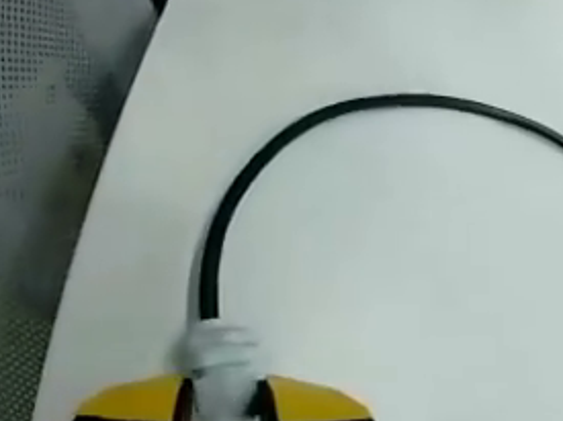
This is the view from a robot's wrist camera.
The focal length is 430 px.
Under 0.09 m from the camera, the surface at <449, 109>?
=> No
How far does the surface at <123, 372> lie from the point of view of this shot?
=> About 0.127 m
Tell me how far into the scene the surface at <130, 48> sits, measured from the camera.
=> About 0.239 m
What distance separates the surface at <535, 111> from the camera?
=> About 0.233 m
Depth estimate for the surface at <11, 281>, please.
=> About 0.150 m
